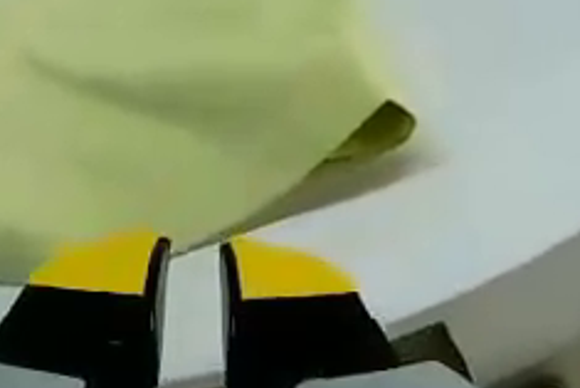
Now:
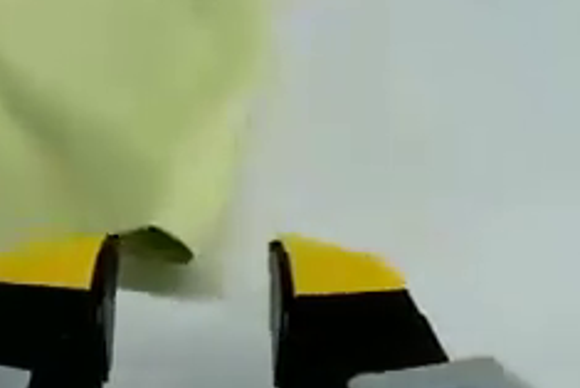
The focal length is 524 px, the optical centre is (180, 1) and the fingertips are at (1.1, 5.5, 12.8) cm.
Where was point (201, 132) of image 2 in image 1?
[355, 38]
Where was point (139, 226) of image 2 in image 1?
[370, 112]
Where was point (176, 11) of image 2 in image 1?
out of view
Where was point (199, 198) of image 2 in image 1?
[391, 83]
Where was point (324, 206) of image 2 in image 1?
[470, 79]
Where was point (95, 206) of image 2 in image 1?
[287, 138]
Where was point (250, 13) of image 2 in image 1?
out of view
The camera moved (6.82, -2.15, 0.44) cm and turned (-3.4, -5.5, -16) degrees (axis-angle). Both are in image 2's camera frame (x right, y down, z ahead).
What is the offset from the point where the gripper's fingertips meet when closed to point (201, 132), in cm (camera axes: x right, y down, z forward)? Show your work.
Match in image 1: (355, 38)
Lens distortion: small
With the camera's turn undone = (355, 38) rotated by (3.4, 5.5, 16) degrees = (398, 63)
Disparity in x = 398 − 201 = 197 px
Pixels from centre = 398 − 180 = 218 px
Depth = (focal length × move right − pixels from centre × move ahead) ÷ disparity = (524 × 6.82 − 218 × 0.44) ÷ 197 = (3573.68 − 95.92) ÷ 197 = 3477.76 ÷ 197 = 17.7 cm
Right of the camera = (x − centre x) × depth ÷ focal length = (201 − 180) × 17.7 ÷ 524 = 0.7 cm
Down from the camera = (y − centre y) × depth ÷ focal length = (132 − 1) × 17.7 ÷ 524 = 4.4 cm
From the fingertips = (right, down, depth) − fingertips = (0.7, 4.4, 17.7) − (1.1, 5.5, 12.8) = (-0.4, -1.1, 4.9) cm
Between the fingers? no
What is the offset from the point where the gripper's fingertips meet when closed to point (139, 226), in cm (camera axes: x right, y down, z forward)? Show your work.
Match in image 1: (370, 112)
Lens distortion: noticeable, but triangulation still works here
With the camera's turn undone = (370, 112) rotated by (3.4, 5.5, 16) degrees = (390, 140)
Disparity in x = 390 − 139 = 251 px
Pixels from centre = 390 − 180 = 210 px
Depth = (focal length × move right − pixels from centre × move ahead) ÷ disparity = (524 × 6.82 − 210 × 0.44) ÷ 251 = (3573.68 − 92.4) ÷ 251 = 3481.28 ÷ 251 = 13.9 cm
Right of the camera ≈ -1.2 cm
Down from the camera ≈ 6.4 cm
From the fingertips = (right, down, depth) − fingertips = (-1.2, 6.4, 13.9) − (1.1, 5.5, 12.8) = (-2.3, 0.9, 1.1) cm
Between the fingers? maybe
